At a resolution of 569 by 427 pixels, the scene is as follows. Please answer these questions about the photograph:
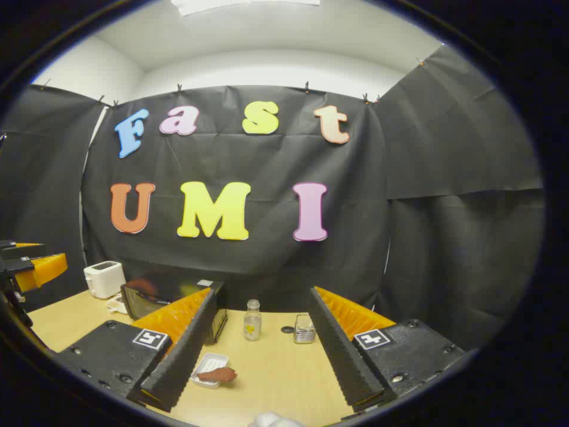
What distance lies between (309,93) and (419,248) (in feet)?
3.660

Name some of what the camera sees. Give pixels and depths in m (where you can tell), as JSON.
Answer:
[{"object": "small white tray", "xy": [208, 362]}, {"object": "dark round lid", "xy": [287, 328], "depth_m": 0.600}, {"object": "small glass bottle", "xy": [252, 319]}]

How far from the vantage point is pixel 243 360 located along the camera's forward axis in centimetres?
39.4

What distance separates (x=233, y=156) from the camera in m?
0.872

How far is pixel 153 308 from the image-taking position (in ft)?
1.387

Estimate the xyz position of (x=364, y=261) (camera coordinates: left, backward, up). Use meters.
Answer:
(-0.415, -0.880, -0.272)

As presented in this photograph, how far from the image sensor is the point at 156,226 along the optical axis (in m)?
0.800

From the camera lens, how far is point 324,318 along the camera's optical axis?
0.103 meters

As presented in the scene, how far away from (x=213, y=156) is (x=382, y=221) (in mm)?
933

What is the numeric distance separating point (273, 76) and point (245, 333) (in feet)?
5.079

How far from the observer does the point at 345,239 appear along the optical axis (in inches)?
35.07

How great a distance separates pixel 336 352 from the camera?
0.243ft

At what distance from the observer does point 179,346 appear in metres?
0.058

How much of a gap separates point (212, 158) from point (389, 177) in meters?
0.923

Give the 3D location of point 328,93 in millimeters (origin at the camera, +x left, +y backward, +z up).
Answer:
(-303, -952, 846)
